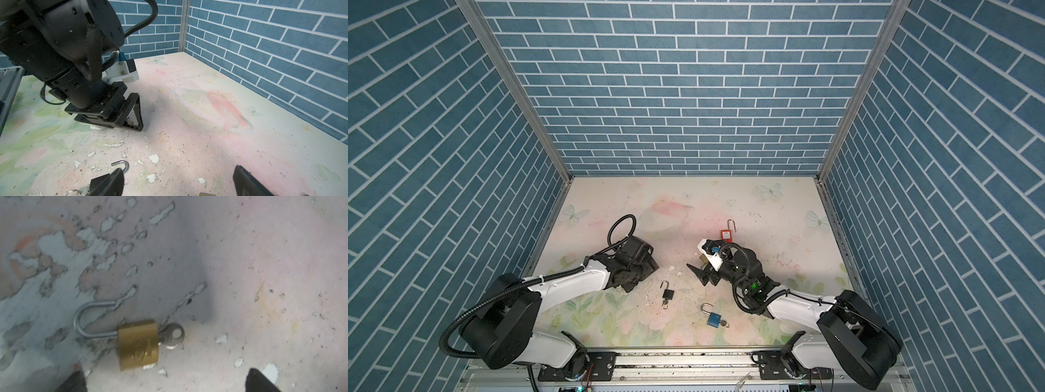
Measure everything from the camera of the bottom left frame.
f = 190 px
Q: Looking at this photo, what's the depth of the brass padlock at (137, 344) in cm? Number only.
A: 10
